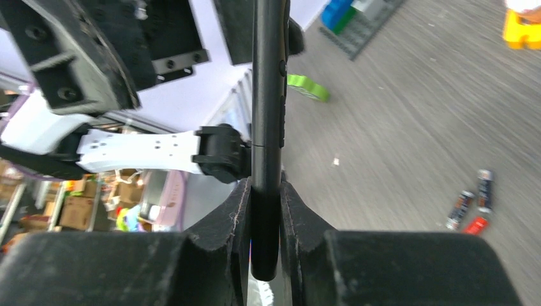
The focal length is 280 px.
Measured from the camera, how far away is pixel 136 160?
0.45 metres

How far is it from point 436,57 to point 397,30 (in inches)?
3.41

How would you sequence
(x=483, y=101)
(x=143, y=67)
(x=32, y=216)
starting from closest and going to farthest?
(x=143, y=67), (x=483, y=101), (x=32, y=216)

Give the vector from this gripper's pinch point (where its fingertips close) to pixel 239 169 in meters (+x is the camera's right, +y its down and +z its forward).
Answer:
(-0.051, 0.010, 0.313)

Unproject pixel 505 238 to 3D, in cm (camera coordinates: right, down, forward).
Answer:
(21.6, 7.8, 25.3)

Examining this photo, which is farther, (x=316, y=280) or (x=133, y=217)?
(x=133, y=217)

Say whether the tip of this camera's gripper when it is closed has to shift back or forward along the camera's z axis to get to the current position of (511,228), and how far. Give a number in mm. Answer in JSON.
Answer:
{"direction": "forward", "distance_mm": 102}

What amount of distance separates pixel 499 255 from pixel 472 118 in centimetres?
14.2

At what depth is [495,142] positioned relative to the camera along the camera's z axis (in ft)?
0.92

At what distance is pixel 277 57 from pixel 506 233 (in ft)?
0.93

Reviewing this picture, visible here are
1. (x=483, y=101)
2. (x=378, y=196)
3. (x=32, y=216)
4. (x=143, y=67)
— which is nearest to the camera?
(x=143, y=67)

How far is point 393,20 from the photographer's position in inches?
16.59

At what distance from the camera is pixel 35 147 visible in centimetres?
38.5

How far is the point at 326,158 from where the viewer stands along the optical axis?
1.452ft

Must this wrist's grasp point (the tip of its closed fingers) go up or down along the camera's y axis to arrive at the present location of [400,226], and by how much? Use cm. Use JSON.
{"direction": "down", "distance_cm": 6.9}

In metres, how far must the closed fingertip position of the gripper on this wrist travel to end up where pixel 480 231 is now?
0.24

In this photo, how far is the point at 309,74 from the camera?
1.763 ft

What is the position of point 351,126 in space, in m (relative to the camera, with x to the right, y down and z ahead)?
(0.122, -0.042, 0.424)

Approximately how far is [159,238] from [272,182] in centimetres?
8.1

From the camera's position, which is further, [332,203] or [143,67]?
[332,203]

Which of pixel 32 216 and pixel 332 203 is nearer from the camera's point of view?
pixel 332 203

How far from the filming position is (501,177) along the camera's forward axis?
0.878ft

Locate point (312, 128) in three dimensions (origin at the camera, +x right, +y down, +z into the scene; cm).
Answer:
(7.2, -4.5, 48.6)

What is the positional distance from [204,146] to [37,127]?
0.22 metres

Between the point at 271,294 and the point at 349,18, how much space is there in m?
0.48

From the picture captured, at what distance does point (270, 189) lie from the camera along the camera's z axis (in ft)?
0.37

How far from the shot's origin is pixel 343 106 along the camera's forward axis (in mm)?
448
